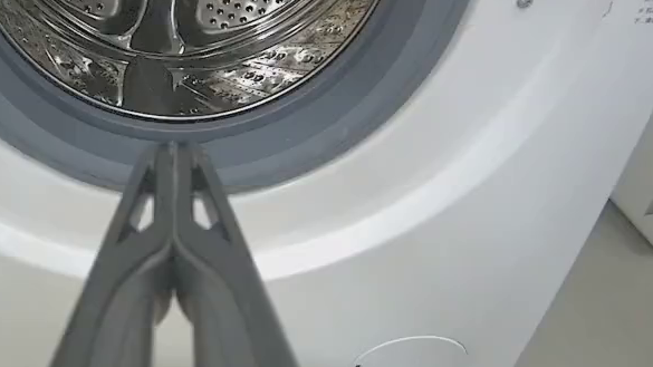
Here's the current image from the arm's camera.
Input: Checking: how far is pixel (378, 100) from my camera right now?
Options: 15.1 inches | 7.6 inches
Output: 15.1 inches
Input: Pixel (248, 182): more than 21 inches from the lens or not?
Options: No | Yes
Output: No
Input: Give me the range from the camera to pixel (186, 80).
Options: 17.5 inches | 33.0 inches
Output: 17.5 inches
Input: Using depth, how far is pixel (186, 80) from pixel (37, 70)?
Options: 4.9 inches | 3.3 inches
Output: 4.9 inches
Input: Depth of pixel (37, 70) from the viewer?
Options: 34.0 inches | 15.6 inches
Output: 15.6 inches
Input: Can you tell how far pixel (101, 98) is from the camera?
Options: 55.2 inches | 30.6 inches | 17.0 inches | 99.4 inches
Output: 17.0 inches
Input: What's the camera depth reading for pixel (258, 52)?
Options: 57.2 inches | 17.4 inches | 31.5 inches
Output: 17.4 inches
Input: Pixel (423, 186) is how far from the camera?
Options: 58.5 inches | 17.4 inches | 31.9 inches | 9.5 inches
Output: 17.4 inches
